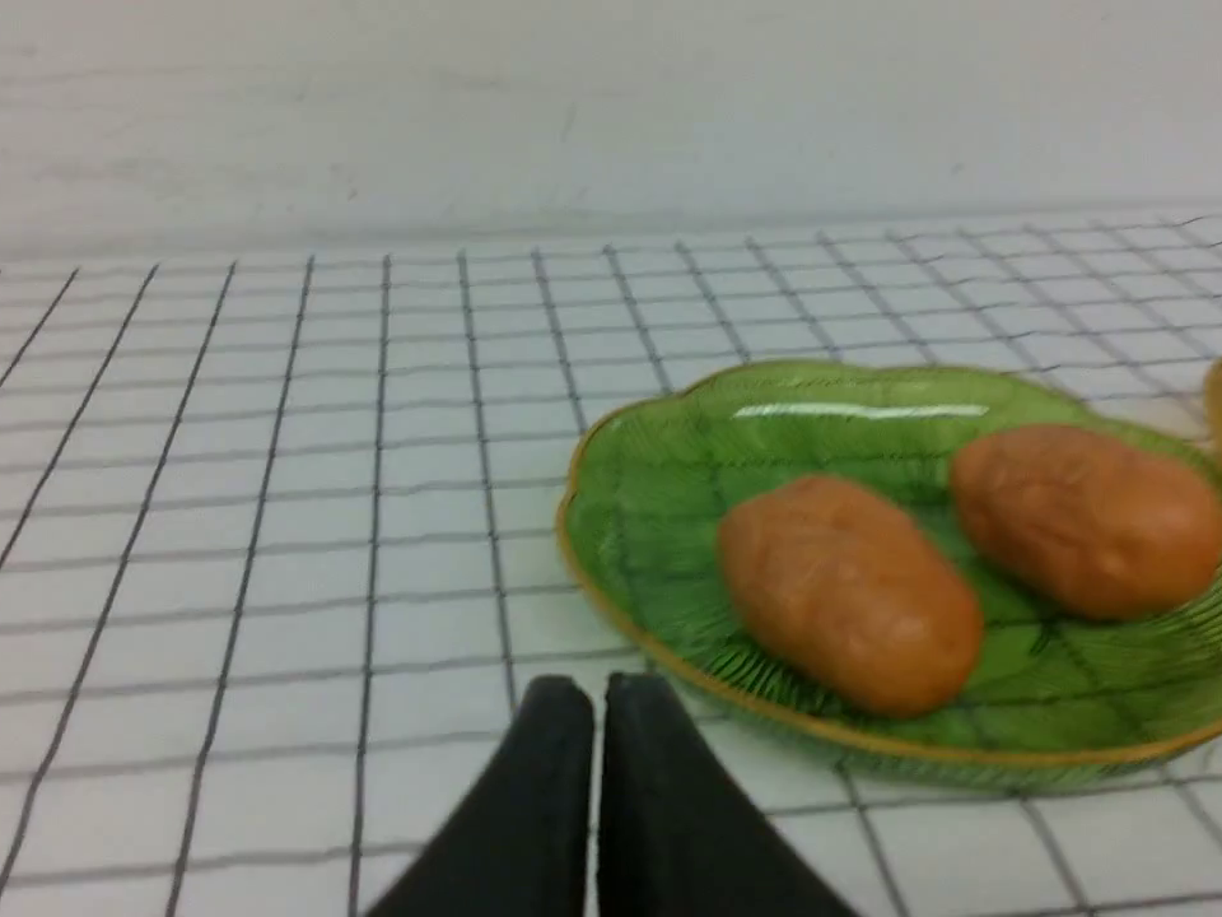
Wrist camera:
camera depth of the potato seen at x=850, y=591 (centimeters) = 33.8
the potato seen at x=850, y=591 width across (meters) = 0.062
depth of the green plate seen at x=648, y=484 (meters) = 0.462
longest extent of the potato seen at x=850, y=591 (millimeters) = 87
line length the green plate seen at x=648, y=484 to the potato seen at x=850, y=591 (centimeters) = 13.8
